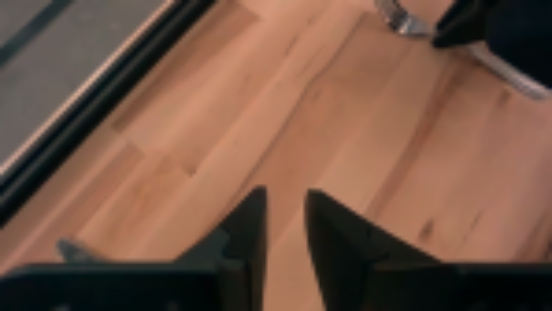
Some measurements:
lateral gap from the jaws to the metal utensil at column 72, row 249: 6.3 in left
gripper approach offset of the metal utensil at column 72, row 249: 3.8 in
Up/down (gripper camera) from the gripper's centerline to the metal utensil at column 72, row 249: Down
